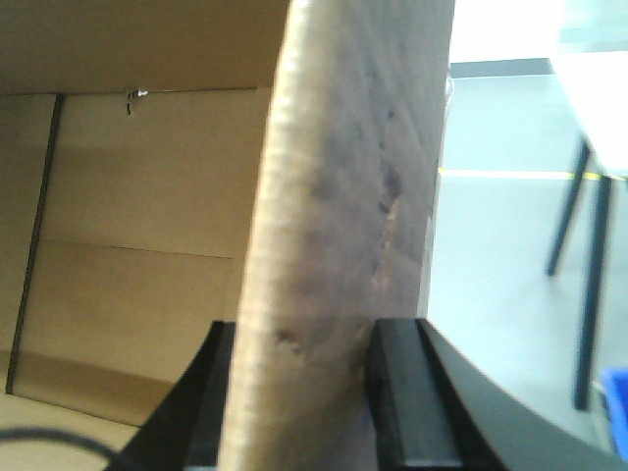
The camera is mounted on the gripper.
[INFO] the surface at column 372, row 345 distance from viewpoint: 10.3 centimetres
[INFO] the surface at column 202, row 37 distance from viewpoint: 30.2 centimetres
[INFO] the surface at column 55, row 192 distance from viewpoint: 43.1 centimetres
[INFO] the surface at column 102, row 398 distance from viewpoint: 36.8 centimetres
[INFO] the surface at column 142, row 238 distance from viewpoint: 39.1 centimetres
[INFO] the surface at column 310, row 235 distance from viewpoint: 7.3 centimetres
